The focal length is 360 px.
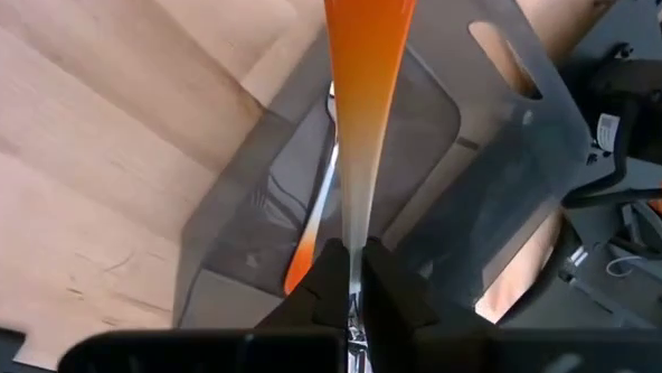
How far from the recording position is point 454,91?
0.243 m

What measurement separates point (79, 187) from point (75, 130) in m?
0.029

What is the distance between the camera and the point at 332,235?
0.819ft

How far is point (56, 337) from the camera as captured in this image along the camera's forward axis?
0.196m

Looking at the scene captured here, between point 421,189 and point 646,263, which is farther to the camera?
point 646,263

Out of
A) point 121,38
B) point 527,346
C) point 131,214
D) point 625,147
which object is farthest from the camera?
point 625,147

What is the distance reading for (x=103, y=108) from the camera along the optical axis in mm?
165

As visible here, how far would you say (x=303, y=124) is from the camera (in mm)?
210

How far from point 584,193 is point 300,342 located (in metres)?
0.317

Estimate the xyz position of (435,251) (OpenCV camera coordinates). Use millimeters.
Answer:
(81, 50, 283)

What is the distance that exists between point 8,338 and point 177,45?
17.6 centimetres

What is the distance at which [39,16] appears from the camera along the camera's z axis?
0.144 metres

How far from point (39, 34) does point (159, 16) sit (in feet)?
0.155

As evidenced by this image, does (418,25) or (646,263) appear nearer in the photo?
(418,25)

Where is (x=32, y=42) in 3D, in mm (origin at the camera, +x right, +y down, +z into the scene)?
(-123, -59, 146)

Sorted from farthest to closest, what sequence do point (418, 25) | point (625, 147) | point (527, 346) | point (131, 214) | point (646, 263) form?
point (646, 263) → point (625, 147) → point (418, 25) → point (131, 214) → point (527, 346)

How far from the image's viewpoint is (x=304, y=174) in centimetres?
22.3

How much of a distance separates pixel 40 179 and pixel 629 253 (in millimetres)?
517

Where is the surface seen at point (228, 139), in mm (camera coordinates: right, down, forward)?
(-55, -25, 195)

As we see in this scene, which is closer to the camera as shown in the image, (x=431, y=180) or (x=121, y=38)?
(x=121, y=38)

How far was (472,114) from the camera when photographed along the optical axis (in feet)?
0.841

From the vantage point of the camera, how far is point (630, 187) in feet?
0.885

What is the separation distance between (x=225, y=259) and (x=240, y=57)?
119 mm
